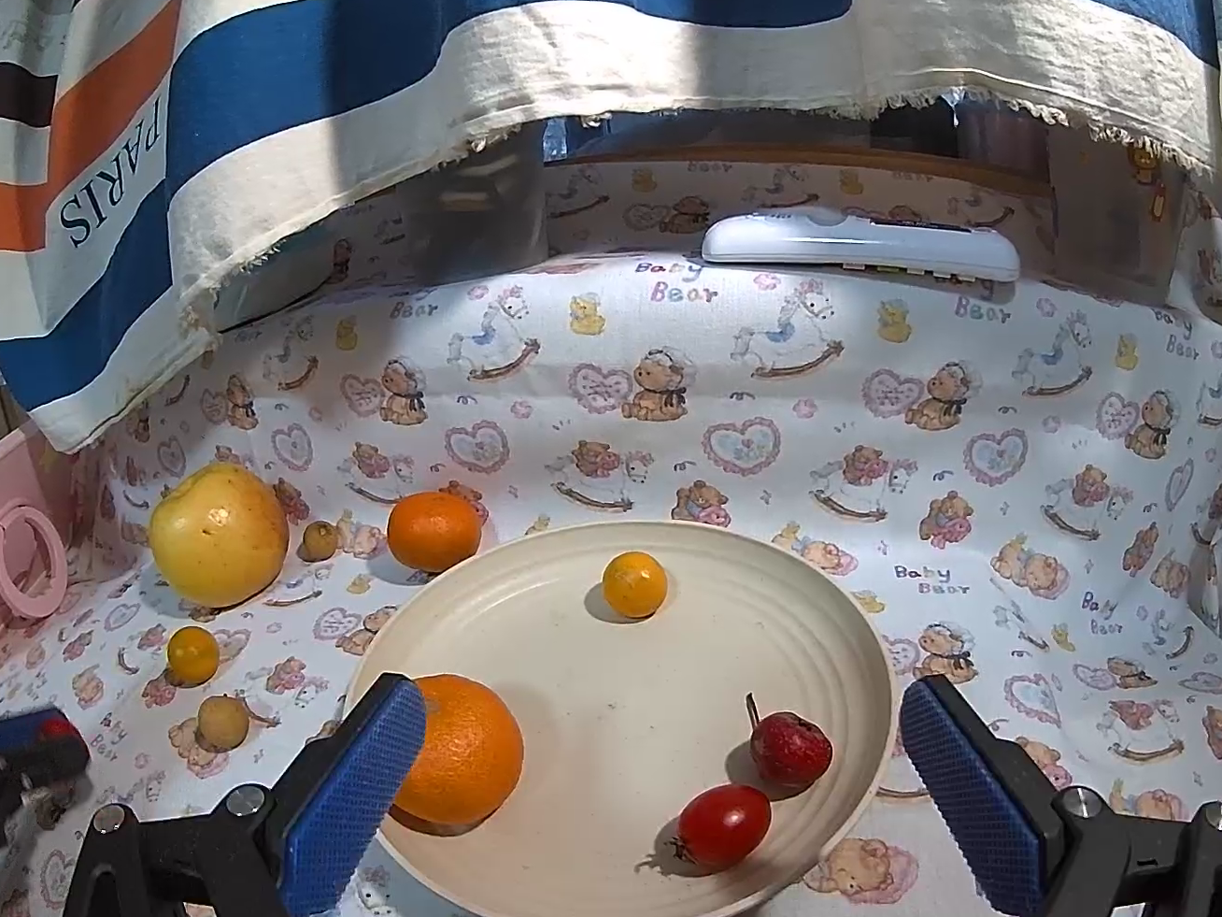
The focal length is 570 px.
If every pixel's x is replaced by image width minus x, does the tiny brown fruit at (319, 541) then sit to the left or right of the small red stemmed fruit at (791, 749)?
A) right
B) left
A

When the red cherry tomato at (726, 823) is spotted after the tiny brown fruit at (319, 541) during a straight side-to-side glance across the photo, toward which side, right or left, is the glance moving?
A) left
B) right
B

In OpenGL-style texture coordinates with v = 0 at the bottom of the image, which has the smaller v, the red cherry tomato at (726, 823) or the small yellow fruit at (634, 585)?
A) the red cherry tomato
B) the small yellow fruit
A

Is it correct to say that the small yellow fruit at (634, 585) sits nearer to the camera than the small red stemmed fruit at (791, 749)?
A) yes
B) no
B

